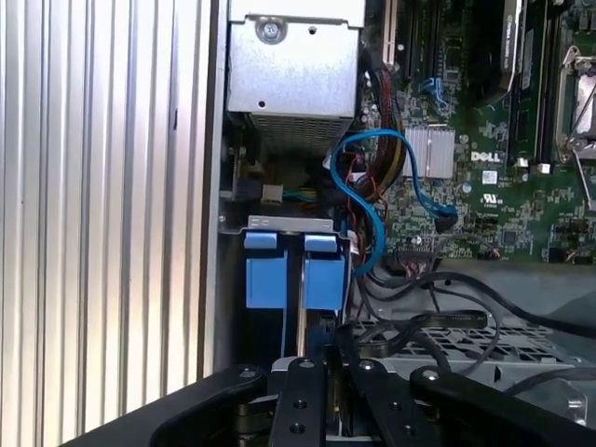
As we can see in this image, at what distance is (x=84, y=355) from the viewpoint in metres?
0.35

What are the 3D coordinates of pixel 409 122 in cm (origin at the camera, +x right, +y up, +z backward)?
(9.8, 9.3, -32.3)

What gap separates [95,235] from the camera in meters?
0.34

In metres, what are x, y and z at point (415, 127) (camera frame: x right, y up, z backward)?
(0.104, 0.089, -0.322)

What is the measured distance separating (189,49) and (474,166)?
0.925 ft

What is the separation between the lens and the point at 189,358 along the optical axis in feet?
1.15

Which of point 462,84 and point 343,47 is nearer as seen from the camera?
point 343,47

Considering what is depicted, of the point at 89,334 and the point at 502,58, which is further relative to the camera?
the point at 89,334

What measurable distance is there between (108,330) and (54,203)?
12.9 cm

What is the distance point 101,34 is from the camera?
1.103 ft

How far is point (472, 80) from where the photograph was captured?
30.3 centimetres

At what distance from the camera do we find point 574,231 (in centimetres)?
33.0

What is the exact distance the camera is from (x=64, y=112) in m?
0.34

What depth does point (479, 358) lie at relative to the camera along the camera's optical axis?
259 millimetres

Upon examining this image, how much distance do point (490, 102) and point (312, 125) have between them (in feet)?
0.55

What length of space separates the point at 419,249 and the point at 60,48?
0.38 metres

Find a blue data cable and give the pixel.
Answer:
(373, 216)

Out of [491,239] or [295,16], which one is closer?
[295,16]
